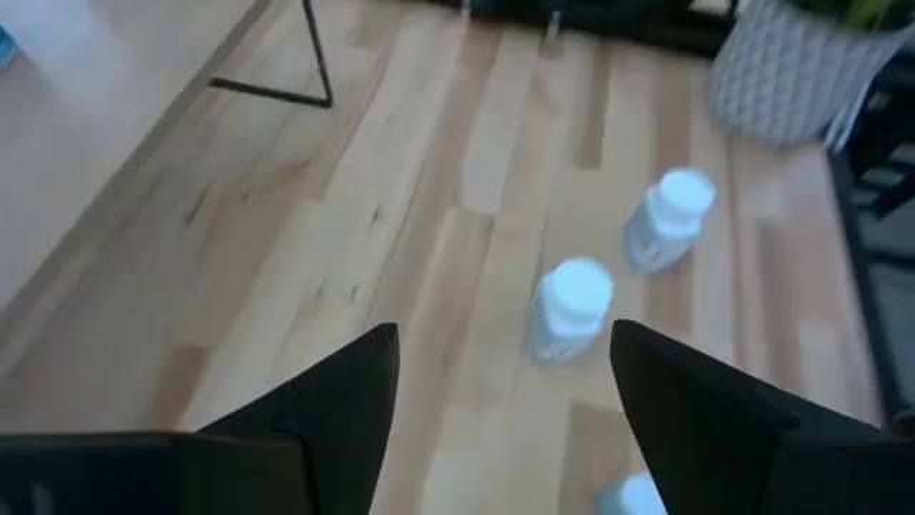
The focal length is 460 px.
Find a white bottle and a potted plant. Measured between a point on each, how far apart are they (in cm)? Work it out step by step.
White bottle: pixel (662, 229), depth ≈ 35.1 cm
Potted plant: pixel (808, 49), depth ≈ 40.0 cm
Difference across the image ≈ 22.1 cm
Depth difference = 40.0 - 35.1 = 4.9 cm
Total distance = √(difference across the image² + depth difference²) = √(22.1² + 4.9²) = 22.6 cm
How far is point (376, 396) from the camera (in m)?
0.086
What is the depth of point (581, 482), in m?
0.314
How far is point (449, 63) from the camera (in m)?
0.527
